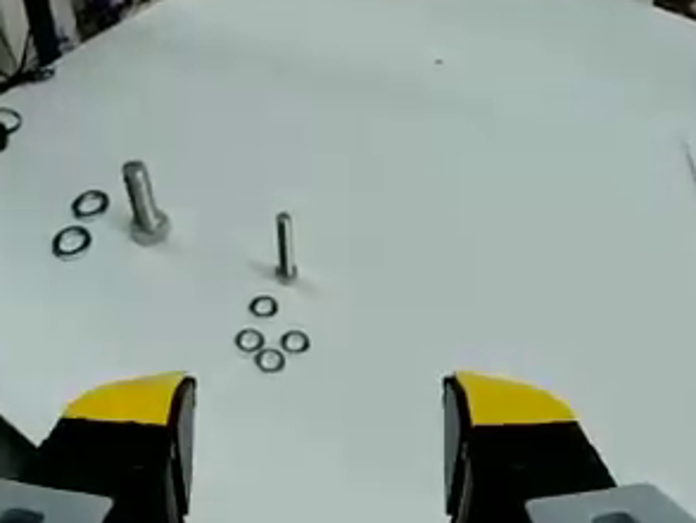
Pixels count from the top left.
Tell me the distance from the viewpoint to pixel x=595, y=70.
around 612 millimetres
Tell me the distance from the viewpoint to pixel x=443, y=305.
around 348 millimetres
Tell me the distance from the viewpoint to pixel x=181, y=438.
around 91 millimetres
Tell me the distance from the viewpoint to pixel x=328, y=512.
around 251 millimetres
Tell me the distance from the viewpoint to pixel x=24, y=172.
around 412 millimetres
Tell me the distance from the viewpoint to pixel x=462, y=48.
around 620 millimetres
